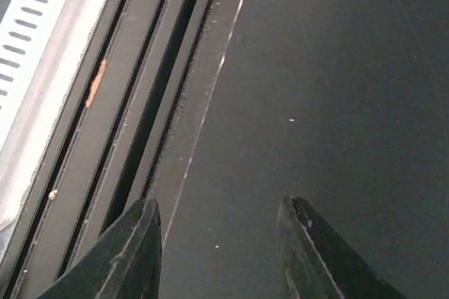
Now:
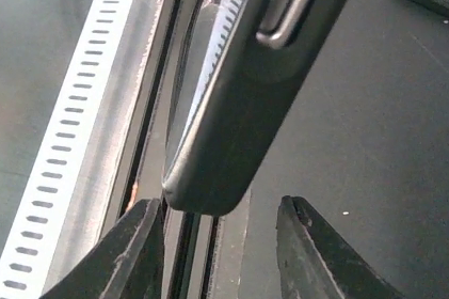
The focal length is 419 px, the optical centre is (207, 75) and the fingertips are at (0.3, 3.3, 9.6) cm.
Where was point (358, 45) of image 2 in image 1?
out of view
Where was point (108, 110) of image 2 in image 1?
out of view
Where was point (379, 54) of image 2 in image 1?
out of view
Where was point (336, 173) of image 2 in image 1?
[290, 84]
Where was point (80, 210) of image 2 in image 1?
[47, 76]
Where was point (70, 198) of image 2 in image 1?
[38, 62]
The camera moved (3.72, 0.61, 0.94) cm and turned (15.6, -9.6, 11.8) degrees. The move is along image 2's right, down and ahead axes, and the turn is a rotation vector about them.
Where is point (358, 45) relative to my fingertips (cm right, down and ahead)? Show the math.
Match in image 1: out of view, so can't triangulate
Estimated depth ≈ 33.2 cm
Right of the camera = (x − centre x) × depth ÷ focal length = (358 − 207) × 33.2 ÷ 419 = 12.0 cm
Down from the camera = (y − centre y) × depth ÷ focal length = (45 − 75) × 33.2 ÷ 419 = -2.4 cm
From the fingertips = (right, down, depth) − fingertips = (12.0, -2.4, 33.2) − (0.3, 3.3, 9.6) = (11.7, -5.7, 23.6) cm
Between the fingers? no
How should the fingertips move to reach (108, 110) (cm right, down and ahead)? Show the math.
Match in image 1: out of view, so can't triangulate
Estimated depth ≈ 34.1 cm
Right of the camera = (x − centre x) × depth ÷ focal length = (108 − 207) × 34.1 ÷ 419 = -8.1 cm
Down from the camera = (y − centre y) × depth ÷ focal length = (110 − 75) × 34.1 ÷ 419 = 2.8 cm
From the fingertips = (right, down, depth) − fingertips = (-8.1, 2.8, 34.1) − (0.3, 3.3, 9.6) = (-8.4, -0.5, 24.5) cm
Between the fingers? no
